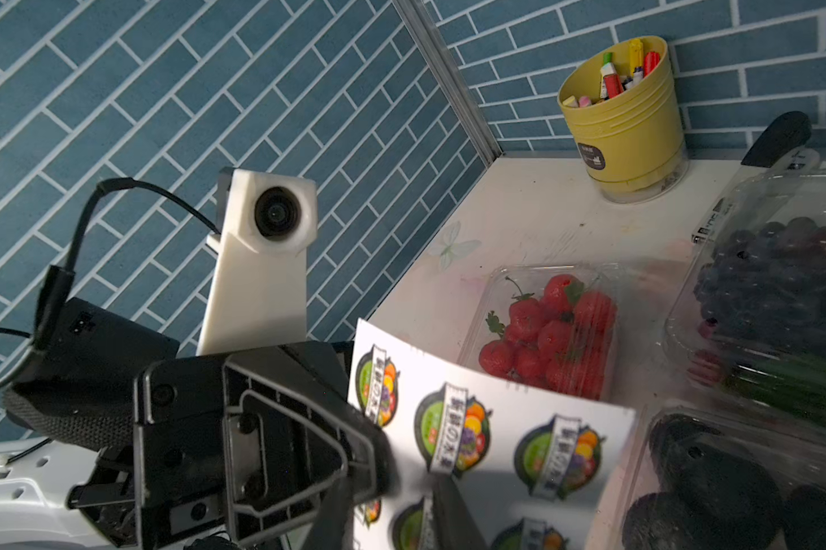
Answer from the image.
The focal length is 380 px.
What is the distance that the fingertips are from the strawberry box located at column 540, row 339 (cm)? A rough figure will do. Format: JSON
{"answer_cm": 36}
